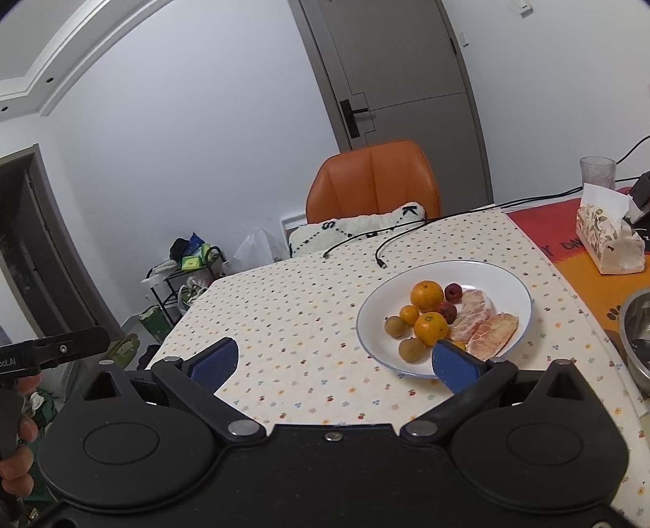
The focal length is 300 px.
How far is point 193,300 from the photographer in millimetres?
1812

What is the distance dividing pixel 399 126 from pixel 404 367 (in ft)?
5.445

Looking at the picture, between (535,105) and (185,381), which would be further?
(535,105)

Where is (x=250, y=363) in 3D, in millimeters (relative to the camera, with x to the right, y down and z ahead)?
(-120, 136, 410)

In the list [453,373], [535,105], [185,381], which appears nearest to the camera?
[185,381]

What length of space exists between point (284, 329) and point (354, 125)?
1.524 meters

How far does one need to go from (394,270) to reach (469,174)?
1537 millimetres

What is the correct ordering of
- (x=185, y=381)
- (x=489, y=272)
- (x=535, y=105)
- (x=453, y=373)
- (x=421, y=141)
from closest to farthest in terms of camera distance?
(x=185, y=381) < (x=453, y=373) < (x=489, y=272) < (x=535, y=105) < (x=421, y=141)

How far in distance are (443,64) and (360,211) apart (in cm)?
120.3

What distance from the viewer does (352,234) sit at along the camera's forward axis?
961mm

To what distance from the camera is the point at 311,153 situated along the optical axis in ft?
5.766

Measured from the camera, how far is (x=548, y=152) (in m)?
0.939

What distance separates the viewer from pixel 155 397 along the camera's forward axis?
7.6 cm

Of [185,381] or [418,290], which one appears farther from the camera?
[418,290]

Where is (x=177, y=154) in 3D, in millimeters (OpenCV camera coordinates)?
(-1082, -792, 1792)

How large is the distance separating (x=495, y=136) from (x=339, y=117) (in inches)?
35.78

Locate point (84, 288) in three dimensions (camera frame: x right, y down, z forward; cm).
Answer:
(-230.5, 18.3, 209.8)

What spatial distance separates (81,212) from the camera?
2030 millimetres

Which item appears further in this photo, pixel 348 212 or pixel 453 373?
pixel 348 212

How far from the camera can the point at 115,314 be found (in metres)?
2.349

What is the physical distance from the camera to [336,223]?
0.993 metres

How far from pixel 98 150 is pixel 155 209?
790 mm

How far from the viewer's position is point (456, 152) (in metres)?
1.663
